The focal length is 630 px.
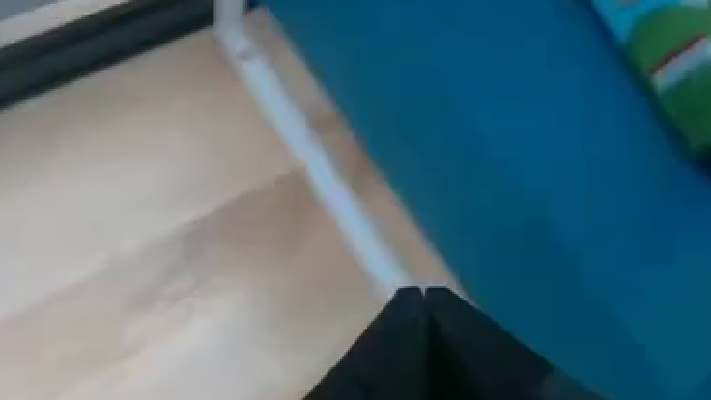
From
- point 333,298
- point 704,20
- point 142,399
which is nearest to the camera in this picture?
point 704,20

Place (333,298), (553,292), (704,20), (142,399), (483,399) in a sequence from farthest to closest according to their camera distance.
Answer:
(333,298) → (142,399) → (704,20) → (553,292) → (483,399)

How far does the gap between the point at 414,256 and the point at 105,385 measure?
0.17 meters

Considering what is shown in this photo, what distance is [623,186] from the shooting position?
0.21m

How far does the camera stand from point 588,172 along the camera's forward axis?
0.21 meters

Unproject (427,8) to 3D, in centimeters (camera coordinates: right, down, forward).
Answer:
(2.5, -6.6, 21.6)

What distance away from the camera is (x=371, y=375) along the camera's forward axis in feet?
0.24

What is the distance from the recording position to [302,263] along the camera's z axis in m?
0.33

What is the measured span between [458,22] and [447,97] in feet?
0.22

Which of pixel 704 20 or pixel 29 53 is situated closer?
pixel 704 20

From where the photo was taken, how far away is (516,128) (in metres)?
0.21

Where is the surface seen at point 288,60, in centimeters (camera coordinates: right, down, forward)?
(-3.8, -8.0, 36.1)

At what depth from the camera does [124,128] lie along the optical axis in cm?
33.0

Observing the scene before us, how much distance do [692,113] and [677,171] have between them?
21 millimetres

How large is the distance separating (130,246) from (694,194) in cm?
25.1

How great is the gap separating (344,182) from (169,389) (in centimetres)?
13.7

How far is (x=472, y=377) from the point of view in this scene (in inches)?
2.85

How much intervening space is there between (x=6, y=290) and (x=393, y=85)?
223mm

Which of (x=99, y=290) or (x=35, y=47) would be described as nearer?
(x=99, y=290)

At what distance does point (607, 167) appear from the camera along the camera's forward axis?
212 mm

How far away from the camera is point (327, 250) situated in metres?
0.33

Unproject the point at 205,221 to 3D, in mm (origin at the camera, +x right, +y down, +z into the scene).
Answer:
(-76, 11, 323)
